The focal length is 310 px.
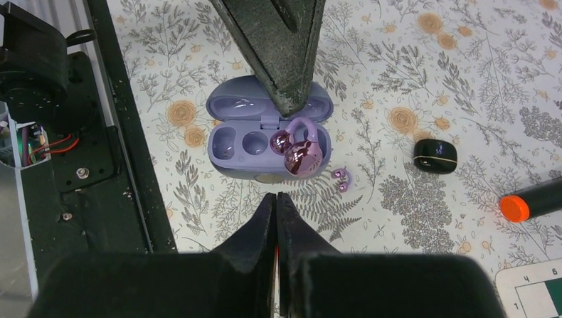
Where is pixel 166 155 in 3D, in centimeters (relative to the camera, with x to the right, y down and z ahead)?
(-14.8, -0.5, 39.7)

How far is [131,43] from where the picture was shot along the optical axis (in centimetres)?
45.3

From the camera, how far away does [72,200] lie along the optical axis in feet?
1.211

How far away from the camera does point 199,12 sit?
47.7cm

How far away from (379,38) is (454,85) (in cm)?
13.0

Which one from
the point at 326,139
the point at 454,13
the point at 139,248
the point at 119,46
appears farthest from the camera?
the point at 454,13

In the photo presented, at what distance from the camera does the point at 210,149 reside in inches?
6.21

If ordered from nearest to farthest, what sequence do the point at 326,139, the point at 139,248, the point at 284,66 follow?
the point at 284,66, the point at 326,139, the point at 139,248

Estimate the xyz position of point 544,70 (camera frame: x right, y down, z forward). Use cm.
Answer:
(39.7, -13.3, 46.2)

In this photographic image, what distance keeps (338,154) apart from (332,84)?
0.351ft

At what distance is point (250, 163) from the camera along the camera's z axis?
155 mm

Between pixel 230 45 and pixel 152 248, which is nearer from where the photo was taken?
pixel 152 248

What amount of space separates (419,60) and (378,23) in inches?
3.44

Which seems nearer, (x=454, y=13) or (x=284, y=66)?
(x=284, y=66)

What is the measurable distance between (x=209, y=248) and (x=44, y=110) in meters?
0.230

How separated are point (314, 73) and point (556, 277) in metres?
0.393

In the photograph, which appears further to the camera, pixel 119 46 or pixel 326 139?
pixel 119 46

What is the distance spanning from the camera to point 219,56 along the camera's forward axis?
1.476 ft

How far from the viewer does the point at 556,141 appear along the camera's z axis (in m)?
0.423

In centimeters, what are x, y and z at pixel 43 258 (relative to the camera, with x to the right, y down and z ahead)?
(-27.2, 11.4, 34.5)

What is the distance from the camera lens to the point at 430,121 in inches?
16.80

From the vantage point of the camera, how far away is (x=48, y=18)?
46.4 cm
